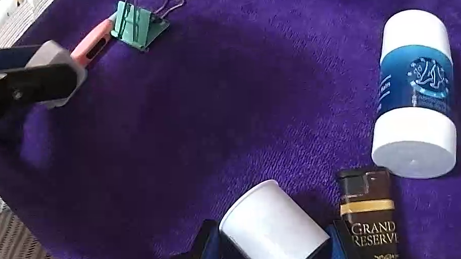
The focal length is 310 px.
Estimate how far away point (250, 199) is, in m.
0.109
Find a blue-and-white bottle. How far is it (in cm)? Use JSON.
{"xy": [418, 93], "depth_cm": 11.2}
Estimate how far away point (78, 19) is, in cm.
20.5
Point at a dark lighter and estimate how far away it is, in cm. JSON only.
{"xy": [371, 230], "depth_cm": 11.6}
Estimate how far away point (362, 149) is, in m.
0.141
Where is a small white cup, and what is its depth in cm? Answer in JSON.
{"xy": [273, 235], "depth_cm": 10.3}
